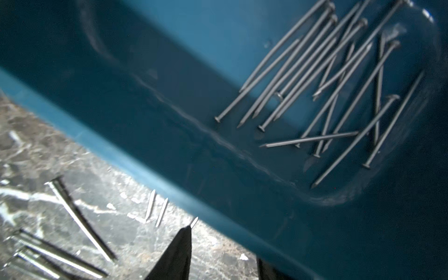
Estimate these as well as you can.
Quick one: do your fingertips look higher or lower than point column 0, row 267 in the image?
In the image, the fingertips appear higher than point column 0, row 267.

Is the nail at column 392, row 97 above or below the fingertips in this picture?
In the picture, the nail at column 392, row 97 is above the fingertips.

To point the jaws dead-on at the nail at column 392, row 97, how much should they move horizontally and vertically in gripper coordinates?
Go 116 millimetres right and 66 millimetres up.

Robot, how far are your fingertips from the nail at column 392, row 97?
Something like 142 millimetres.

